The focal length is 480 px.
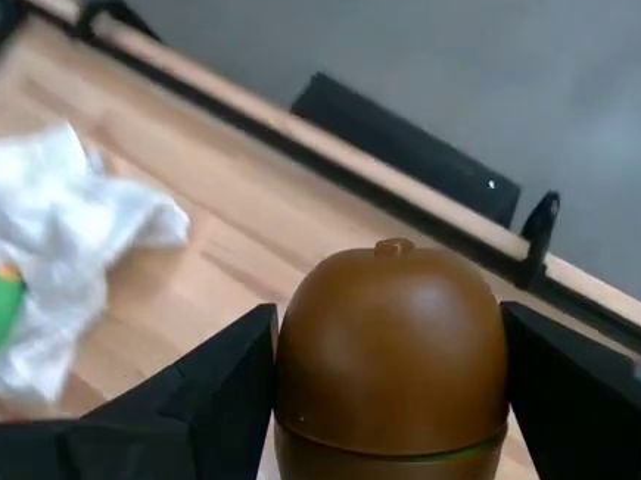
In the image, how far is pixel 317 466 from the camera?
8.5cm

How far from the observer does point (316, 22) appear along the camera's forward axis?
147.9 cm

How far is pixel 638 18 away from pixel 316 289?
1.60m

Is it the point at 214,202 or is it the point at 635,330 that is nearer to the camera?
the point at 635,330

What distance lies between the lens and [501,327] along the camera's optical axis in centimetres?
9.2

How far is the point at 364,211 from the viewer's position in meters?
0.50

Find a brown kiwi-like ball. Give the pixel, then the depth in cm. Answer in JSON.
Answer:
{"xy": [389, 352], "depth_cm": 8.1}

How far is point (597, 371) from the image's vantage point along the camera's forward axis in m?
0.07

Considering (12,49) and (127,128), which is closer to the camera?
(127,128)

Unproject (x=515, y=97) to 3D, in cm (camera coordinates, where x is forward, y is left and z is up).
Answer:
(129.9, -54.2, 39.5)

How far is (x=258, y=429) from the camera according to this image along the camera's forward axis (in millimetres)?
87

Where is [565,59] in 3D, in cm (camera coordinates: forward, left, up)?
(129.4, -68.3, 50.4)

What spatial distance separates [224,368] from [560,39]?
153.3 cm

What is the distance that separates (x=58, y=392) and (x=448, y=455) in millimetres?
549

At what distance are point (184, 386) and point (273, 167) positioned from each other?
18.77 inches

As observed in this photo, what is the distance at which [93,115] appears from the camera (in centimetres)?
59.8

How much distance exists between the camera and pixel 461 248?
0.47 metres

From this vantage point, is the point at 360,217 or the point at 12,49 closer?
the point at 360,217
